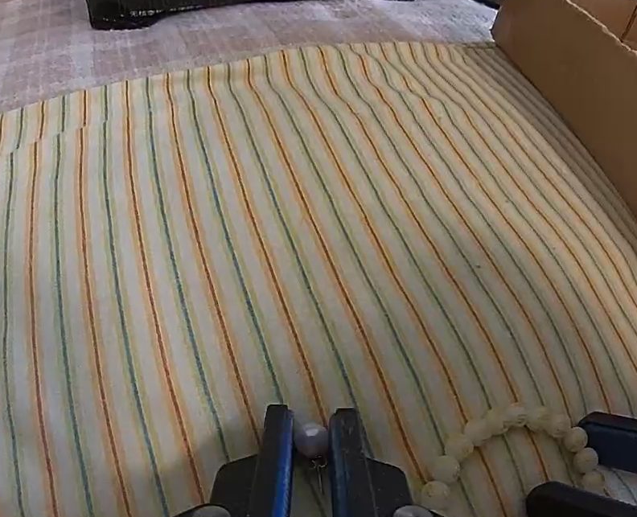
The spot at (161, 476) appears at a camera distance of 0.105 meters.
Of the spot at (324, 252) and the spot at (16, 510), the one nearer the lens is the spot at (16, 510).
Along the camera's viewing axis, the spot at (575, 24) is 0.201 meters out.
Taking depth into account, the spot at (467, 165) and the spot at (18, 137) are 0.185 meters apart.
Seen from the camera, the spot at (55, 203) lies at a depth of 0.152 meters.
Seen from the camera, the spot at (18, 137) lies at a depth of 0.171 meters.
From the lens, the spot at (467, 165) is about 0.197 meters away.
The Euclidean distance from the spot at (55, 203) to the spot at (161, 476) measures 0.100 meters.
